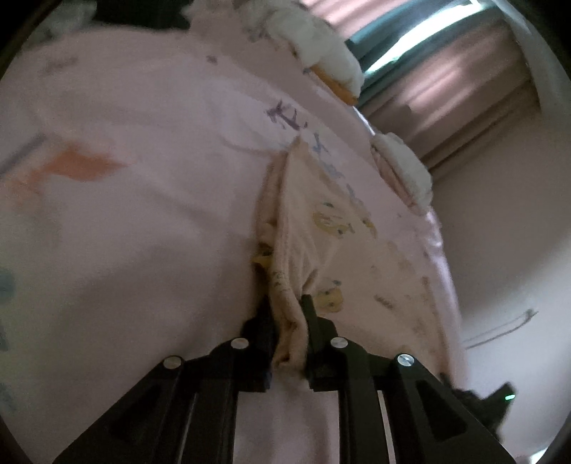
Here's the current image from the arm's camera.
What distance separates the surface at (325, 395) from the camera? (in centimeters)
Roughly 9.5 cm.
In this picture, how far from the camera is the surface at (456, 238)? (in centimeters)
The depth is 108.9 cm.
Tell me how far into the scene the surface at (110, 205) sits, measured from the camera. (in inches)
Somewhere near 2.9 in.
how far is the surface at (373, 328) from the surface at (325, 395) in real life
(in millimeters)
72 mm or so.
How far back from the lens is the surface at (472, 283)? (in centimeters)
88.9 cm, roughly.
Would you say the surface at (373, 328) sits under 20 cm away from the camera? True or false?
true
